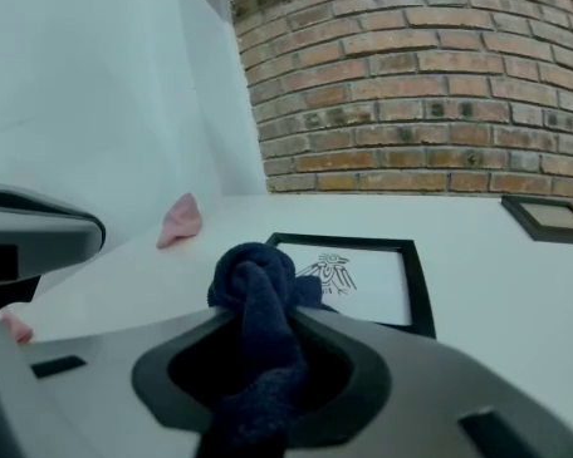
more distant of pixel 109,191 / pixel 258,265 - pixel 109,191
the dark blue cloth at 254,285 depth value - 9.8 centimetres
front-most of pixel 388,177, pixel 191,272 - pixel 191,272
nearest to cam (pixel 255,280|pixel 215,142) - pixel 255,280
